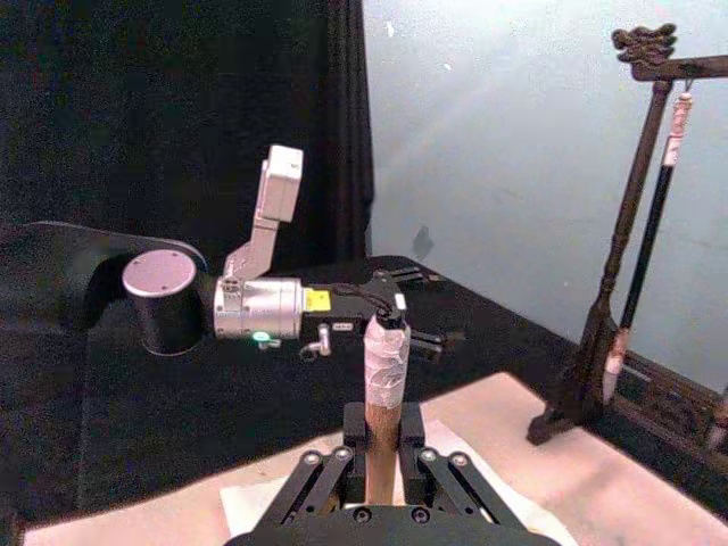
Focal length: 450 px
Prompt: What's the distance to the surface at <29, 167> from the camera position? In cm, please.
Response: 80.9 centimetres

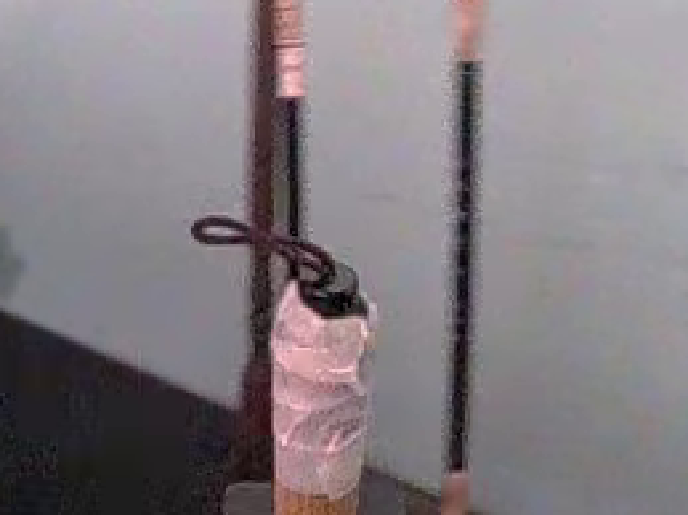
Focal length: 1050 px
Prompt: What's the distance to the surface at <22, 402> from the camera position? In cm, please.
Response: 77.2 centimetres

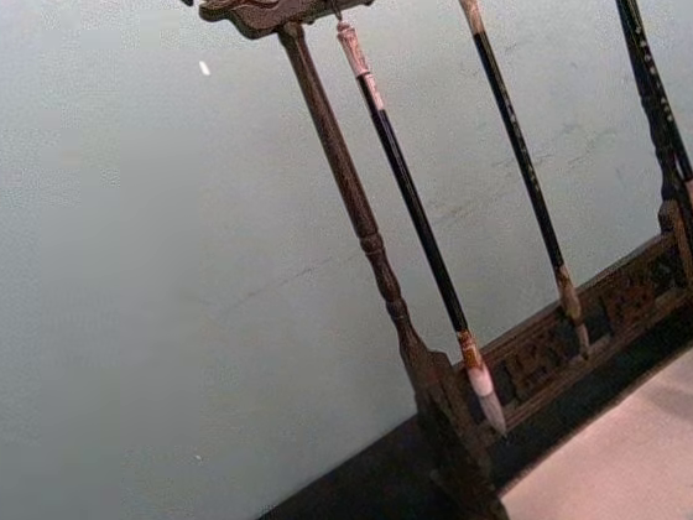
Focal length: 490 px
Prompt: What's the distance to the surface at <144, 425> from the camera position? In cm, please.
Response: 38.7 centimetres

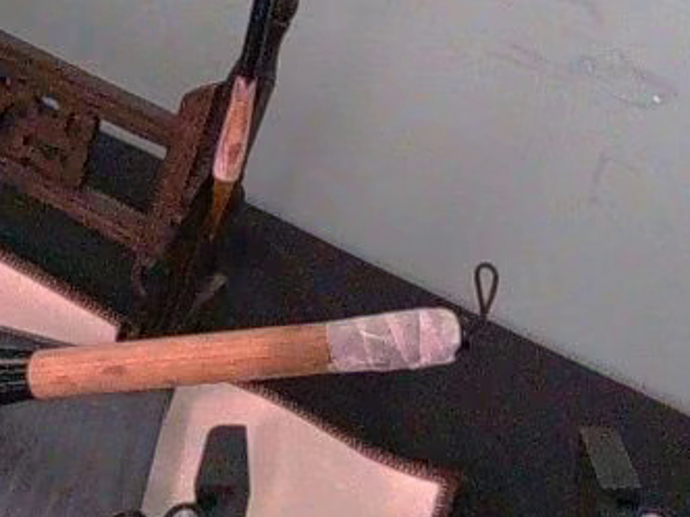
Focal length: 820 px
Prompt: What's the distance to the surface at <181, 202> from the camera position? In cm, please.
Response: 29.7 centimetres

